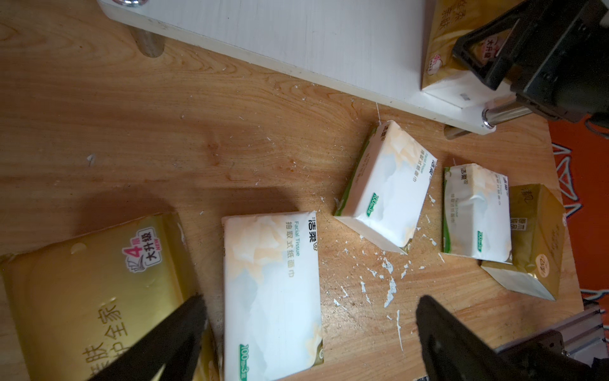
[request] How far past the fingertips, in the pointing direction, is the white tissue pack near (273, 345)?
[reply] I'd say 4.2 centimeters.
[request] How far past the fingertips, in the pointing direction, is the white box near (476, 197)?
[reply] I'd say 20.7 centimeters.
[request] How far past the fingertips, in the pointing direction, is the gold box near (94, 289)?
[reply] I'd say 2.7 centimeters.
